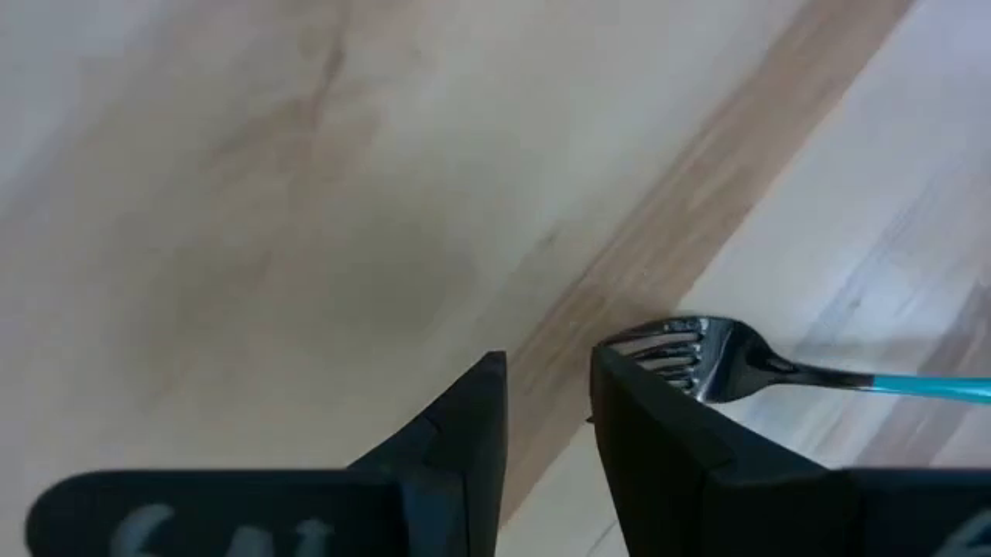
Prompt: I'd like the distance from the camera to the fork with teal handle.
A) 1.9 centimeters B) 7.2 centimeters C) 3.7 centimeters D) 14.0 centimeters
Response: D)

